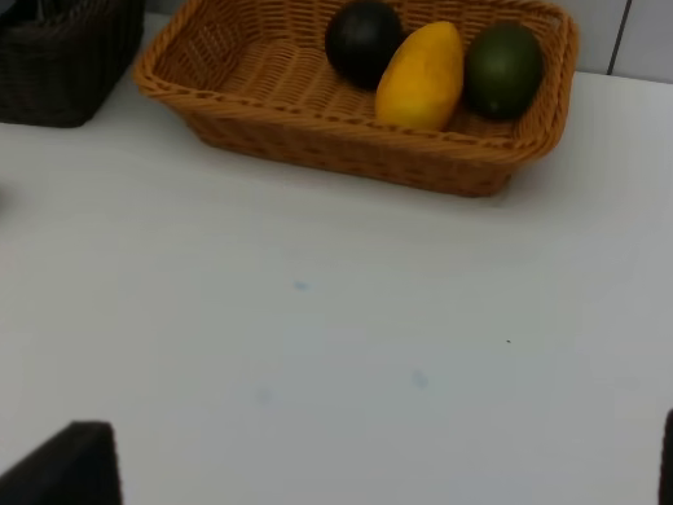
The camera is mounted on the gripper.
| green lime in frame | Y |
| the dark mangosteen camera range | 59.9 cm |
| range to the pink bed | pink bed not found |
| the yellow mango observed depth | 55.1 cm |
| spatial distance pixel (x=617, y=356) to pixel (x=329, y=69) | 33.2 cm |
